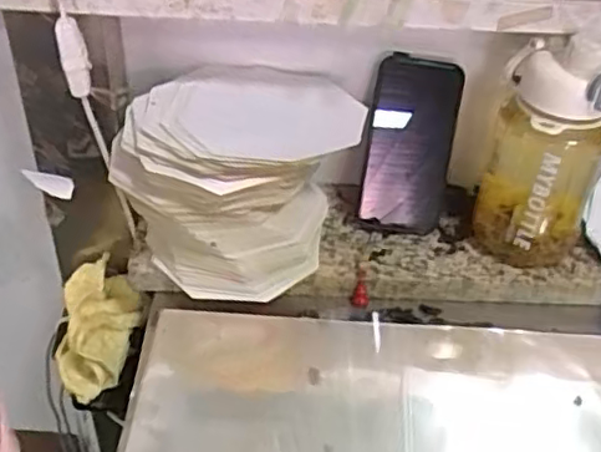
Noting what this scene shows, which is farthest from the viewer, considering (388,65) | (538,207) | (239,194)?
(388,65)

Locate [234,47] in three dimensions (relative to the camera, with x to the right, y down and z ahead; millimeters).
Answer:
(-56, -150, 617)

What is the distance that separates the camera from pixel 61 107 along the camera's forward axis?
0.591 metres

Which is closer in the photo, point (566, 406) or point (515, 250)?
point (566, 406)

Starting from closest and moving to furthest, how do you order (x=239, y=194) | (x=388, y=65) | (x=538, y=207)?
(x=239, y=194)
(x=538, y=207)
(x=388, y=65)

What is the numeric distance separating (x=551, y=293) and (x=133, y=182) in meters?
0.357

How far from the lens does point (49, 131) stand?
1.983 feet

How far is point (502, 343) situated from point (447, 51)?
0.786 feet

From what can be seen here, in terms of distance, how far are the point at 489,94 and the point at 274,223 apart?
23.5 centimetres

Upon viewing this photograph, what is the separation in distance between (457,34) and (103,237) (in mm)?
381

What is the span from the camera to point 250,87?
59.4 cm

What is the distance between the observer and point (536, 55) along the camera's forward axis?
0.564 m

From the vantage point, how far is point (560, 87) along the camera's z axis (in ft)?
1.776

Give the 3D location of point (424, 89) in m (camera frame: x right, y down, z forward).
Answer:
(0.116, -0.127, 0.678)

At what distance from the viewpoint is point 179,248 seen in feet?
1.889

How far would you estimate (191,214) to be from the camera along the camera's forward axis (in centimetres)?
54.5

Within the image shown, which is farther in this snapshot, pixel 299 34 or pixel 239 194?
pixel 299 34

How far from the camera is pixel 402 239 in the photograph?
0.643m

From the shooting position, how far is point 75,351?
2.019 ft

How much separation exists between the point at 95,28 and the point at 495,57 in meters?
0.314

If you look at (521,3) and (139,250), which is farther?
(139,250)

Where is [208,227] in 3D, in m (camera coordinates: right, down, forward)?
(-0.069, 0.001, 0.548)

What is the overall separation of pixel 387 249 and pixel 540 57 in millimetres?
198
